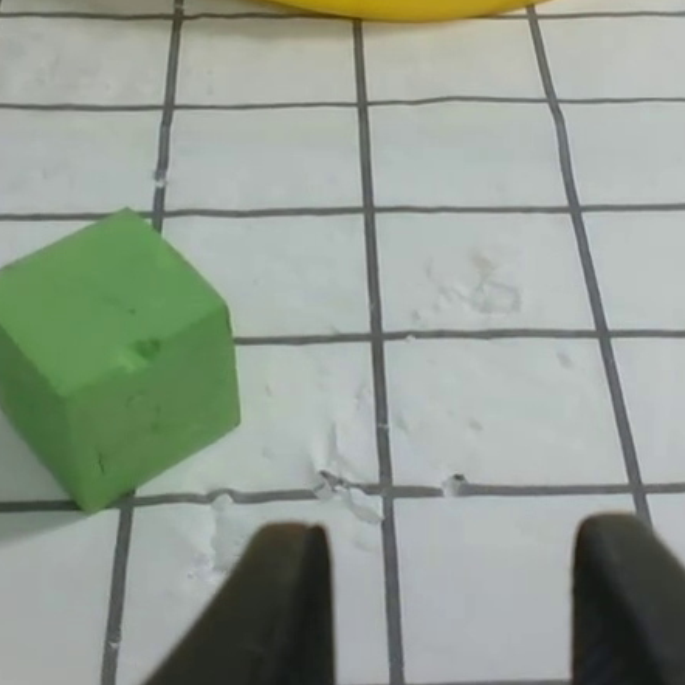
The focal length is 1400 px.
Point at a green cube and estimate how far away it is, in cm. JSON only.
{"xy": [106, 329], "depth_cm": 24.5}
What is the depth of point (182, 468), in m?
0.267
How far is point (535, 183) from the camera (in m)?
0.331
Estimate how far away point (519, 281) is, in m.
0.307
